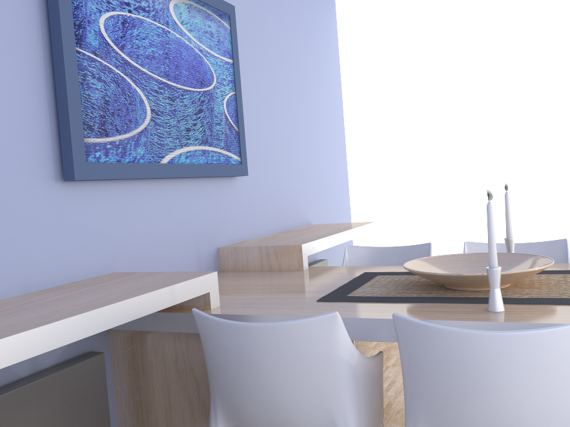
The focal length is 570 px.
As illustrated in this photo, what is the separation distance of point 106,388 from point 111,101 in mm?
1040

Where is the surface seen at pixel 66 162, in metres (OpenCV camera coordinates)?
(-0.75, -0.18, 1.94)

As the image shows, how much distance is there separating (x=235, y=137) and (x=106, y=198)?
0.97 metres

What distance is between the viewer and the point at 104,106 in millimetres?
2082

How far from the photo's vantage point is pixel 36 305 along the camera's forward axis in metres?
1.58

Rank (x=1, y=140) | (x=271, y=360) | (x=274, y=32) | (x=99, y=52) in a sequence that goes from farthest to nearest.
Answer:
1. (x=274, y=32)
2. (x=99, y=52)
3. (x=1, y=140)
4. (x=271, y=360)

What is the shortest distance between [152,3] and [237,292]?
1251 mm

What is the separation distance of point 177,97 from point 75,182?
69cm

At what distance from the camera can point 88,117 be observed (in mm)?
2007

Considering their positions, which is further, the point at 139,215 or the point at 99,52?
the point at 139,215

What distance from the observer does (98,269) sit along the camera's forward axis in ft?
6.92

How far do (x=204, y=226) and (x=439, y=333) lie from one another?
1679 mm

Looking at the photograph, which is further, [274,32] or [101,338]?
[274,32]

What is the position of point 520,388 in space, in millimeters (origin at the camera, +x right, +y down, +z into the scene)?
(505, 376, 1239)

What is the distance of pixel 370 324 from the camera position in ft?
5.43

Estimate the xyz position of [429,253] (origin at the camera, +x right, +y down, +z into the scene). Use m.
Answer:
(0.70, 0.19, 2.79)

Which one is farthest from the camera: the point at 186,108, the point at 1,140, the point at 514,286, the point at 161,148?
the point at 186,108

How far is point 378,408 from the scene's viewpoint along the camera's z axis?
169 cm

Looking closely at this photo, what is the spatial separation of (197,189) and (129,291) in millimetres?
1094

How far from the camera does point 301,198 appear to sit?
3.89 metres

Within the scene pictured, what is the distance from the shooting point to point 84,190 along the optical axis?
6.77ft

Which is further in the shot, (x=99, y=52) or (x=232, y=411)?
(x=99, y=52)

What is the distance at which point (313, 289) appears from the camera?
2.19 m
